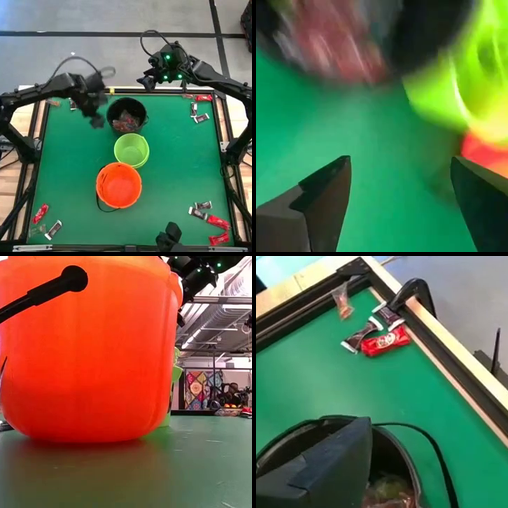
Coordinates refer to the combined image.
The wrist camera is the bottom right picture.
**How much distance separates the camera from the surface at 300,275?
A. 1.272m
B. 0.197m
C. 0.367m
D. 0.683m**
D.

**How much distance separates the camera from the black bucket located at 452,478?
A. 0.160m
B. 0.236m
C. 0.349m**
C.

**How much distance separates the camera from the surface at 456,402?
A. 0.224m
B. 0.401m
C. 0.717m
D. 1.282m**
B.

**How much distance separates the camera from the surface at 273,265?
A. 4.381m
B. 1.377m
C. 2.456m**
C.

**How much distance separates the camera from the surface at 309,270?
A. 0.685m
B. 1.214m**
A.

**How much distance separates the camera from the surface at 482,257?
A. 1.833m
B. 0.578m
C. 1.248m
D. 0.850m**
A.

